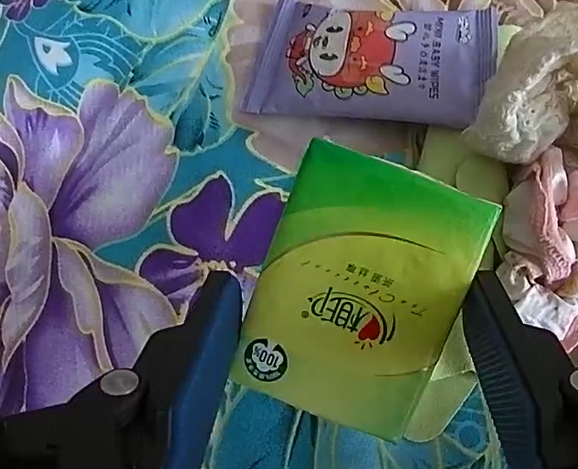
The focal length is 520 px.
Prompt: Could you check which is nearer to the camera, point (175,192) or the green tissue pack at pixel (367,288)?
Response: The green tissue pack at pixel (367,288)

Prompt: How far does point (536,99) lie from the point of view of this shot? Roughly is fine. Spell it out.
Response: Six inches

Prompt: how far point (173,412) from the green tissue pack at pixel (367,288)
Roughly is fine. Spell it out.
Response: Two inches

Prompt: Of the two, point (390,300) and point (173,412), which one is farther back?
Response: Point (390,300)

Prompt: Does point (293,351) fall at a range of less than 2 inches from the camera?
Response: No

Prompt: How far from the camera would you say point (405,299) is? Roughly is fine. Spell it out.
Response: Five inches

